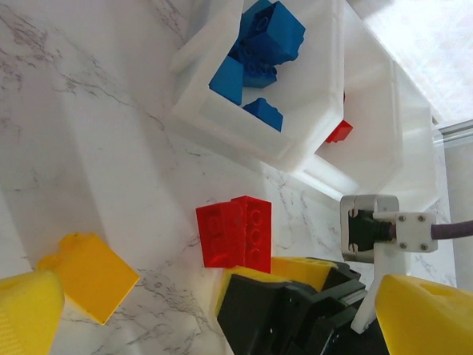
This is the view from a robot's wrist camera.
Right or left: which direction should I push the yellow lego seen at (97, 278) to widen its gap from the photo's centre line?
Left
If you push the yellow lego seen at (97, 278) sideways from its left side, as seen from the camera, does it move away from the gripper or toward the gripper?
Toward the gripper
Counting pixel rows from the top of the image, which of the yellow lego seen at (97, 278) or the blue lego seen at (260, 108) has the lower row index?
The blue lego
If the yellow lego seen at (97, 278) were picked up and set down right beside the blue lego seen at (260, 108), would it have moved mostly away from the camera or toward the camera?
Away from the camera
